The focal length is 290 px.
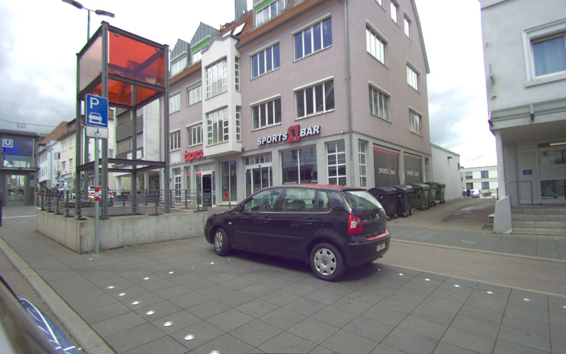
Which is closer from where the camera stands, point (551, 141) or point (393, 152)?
point (551, 141)

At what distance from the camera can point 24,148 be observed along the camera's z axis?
73.7 feet

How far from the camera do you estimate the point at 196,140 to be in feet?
70.2

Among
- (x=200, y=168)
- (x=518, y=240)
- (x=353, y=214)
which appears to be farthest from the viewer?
(x=200, y=168)

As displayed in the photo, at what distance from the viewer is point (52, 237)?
757 centimetres

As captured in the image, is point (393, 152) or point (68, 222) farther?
point (393, 152)

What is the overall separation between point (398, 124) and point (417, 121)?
4.08 metres

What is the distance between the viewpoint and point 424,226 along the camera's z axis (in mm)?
10812

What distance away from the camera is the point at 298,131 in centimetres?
1495

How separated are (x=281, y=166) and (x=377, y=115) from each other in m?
5.61

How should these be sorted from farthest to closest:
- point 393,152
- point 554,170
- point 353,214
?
point 393,152, point 554,170, point 353,214

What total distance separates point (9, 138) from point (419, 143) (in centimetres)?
2758

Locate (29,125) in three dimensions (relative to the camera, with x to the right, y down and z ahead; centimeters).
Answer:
(-2625, -516, 3099)

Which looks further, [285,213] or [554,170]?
[554,170]

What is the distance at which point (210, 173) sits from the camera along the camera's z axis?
66.8 ft

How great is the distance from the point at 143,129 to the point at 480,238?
26967mm

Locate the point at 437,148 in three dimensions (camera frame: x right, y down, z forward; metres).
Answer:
(12.69, -2.16, 23.42)

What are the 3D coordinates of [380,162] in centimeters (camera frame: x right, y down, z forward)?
(523, -66, 1513)

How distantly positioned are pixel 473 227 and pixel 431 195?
788 cm

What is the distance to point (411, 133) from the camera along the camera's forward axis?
18829mm

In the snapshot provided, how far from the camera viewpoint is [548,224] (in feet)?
29.8

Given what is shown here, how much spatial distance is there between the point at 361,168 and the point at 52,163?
61.3m

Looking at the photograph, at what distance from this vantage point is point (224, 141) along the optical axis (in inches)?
866
